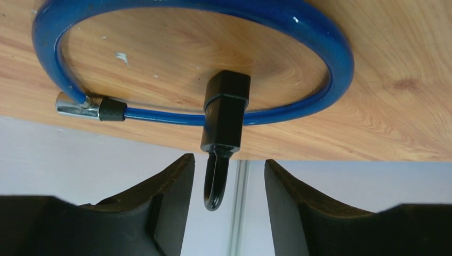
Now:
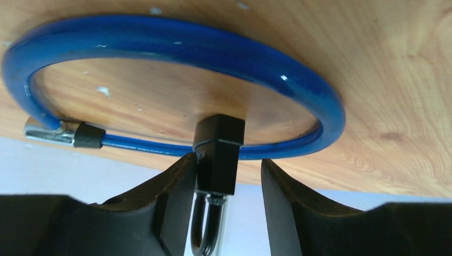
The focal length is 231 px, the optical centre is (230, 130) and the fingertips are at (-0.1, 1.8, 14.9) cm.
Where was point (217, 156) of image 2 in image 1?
[221, 110]
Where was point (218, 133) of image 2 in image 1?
[223, 87]
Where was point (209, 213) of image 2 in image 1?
[217, 163]
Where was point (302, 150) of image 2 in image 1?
[314, 107]
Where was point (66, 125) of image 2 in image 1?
[91, 100]
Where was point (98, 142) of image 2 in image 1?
[121, 114]
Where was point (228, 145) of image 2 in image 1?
[233, 100]
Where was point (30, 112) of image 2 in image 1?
[59, 85]
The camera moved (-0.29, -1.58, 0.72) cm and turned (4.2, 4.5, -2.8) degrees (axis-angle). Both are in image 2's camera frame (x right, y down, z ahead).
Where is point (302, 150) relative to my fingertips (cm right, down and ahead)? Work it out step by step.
In image 1: (314, 107)
Lens distortion: small
With the camera's turn undone = (314, 107) rotated by (-4.2, -4.5, 2.8) degrees = (294, 128)
Shift in y = 128 - 150 = -22 px
Pixels from centre = 128 - 130 = -2 px
Depth = (focal length × move down - pixels from centre × move ahead) / shift = (231 × (-1.58) - (-2) × 0.72) / (-22) = (-364.98 - (-1.44)) / (-22) = -363.54 / (-22) = 16.5 cm
Right of the camera = (x - centre x) × depth / focal length = (302 - 230) × 16.5 / 231 = 5.1 cm
Down from the camera = (y - centre y) × depth / focal length = (150 - 130) × 16.5 / 231 = 1.4 cm
Offset = (right, down, depth) - fingertips = (5.1, 1.4, 16.5) - (-0.1, 1.8, 14.9) = (5.2, -0.4, 1.6) cm
Between the fingers? no
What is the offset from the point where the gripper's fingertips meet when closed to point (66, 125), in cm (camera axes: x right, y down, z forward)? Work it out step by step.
In image 1: (91, 100)
Lens distortion: small
With the camera's turn undone = (91, 100) rotated by (-4.2, -4.5, 2.8) degrees = (68, 108)
Shift in y = 108 - 125 = -17 px
Pixels from centre = 108 - 130 = -22 px
Depth = (focal length × move down - pixels from centre × move ahead) / shift = (231 × (-1.58) - (-22) × 0.72) / (-17) = (-364.98 - (-15.84)) / (-17) = -349.14 / (-17) = 20.5 cm
Right of the camera ≈ -14.7 cm
Down from the camera ≈ -0.4 cm
Offset = (right, down, depth) - fingertips = (-14.7, -0.4, 20.5) - (-0.1, 1.8, 14.9) = (-14.6, -2.2, 5.6) cm
Between the fingers? no
